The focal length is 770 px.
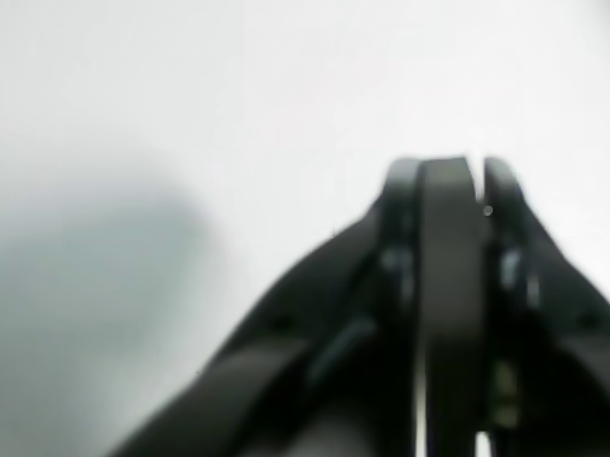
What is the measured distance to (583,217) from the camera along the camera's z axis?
162mm

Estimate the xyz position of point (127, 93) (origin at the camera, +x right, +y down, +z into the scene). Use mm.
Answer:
(-37, -29, 172)

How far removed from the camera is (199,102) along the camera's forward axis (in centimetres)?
17.1

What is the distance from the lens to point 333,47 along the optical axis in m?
0.171

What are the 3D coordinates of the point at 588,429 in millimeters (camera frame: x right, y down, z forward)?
(28, 20, 73)

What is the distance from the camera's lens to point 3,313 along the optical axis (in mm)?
164

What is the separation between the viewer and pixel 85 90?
0.173 m

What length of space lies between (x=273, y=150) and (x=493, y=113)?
4.9 centimetres

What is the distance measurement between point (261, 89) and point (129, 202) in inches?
1.44

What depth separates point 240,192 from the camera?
167 mm

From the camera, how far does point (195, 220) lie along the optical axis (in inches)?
6.53

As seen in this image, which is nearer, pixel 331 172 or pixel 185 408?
pixel 185 408

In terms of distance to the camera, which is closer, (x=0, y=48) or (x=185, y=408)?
(x=185, y=408)

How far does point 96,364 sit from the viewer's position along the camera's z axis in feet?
0.530

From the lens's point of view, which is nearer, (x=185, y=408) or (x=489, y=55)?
(x=185, y=408)

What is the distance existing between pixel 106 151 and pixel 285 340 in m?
0.098

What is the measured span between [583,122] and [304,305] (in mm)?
104

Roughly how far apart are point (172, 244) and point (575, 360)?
0.106m

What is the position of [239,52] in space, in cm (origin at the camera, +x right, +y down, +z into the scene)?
(-1.4, -3.9, 17.2)

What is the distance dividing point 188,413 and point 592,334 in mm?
42

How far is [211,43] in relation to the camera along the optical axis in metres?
0.173
